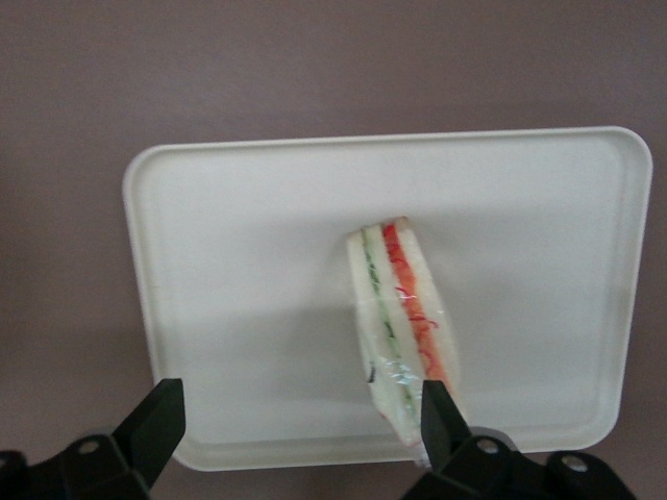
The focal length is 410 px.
Is the tray at (230, 239) leftward or rightward of the gripper?
Answer:
left
Is the sandwich at (395, 333) leftward or rightward of the gripper?
Answer:
right
Advance the TCP 3in along its approach direction: would it remain short of the tray at (230, 239)? Return a boolean.
Answer:
true
How far should I advance the hand so its fingertips are level with the sandwich at (395, 333)?
Answer:
3.1in
Give the vertical distance between the gripper's pointing direction and the tray at (230, 239) in the hand-mounted camera view.
Answer:
1.6in up
